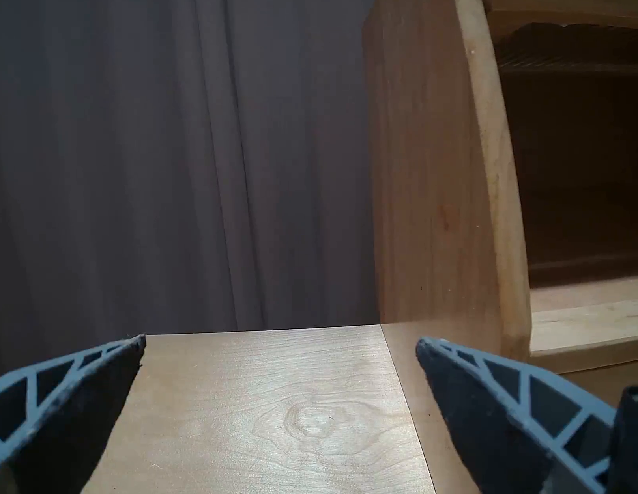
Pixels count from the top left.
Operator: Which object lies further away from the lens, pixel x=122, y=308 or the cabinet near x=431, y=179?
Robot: pixel x=122, y=308
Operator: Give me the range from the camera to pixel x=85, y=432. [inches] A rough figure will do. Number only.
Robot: 3
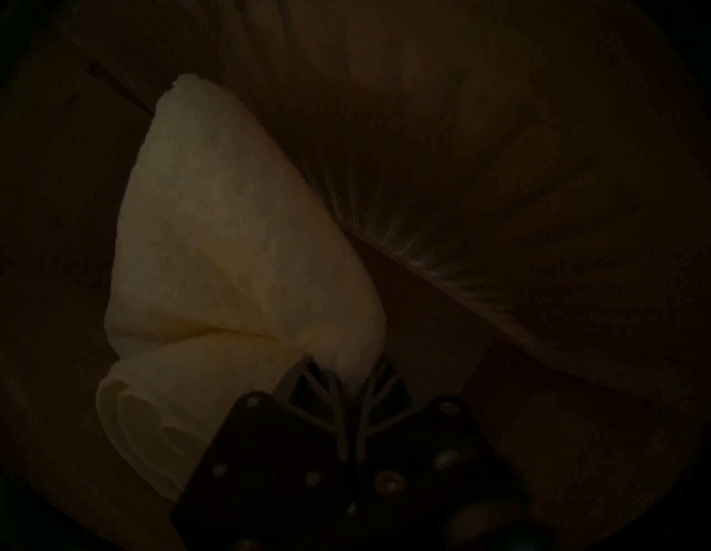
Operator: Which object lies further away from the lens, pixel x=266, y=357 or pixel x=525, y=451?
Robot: pixel x=525, y=451
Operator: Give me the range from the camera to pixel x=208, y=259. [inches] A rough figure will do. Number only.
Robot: 4
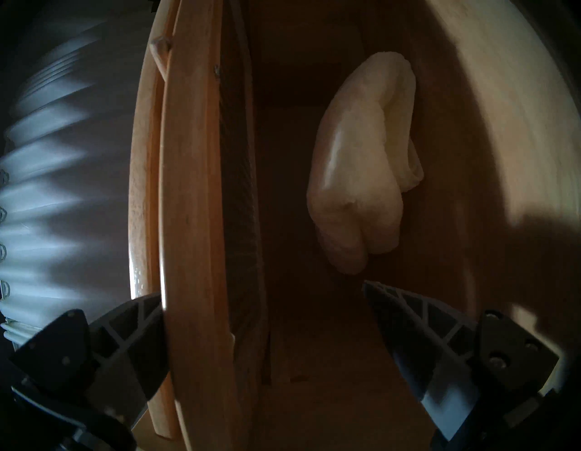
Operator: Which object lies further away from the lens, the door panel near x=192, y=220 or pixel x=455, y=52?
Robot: pixel x=455, y=52
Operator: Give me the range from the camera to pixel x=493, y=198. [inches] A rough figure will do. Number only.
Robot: 5
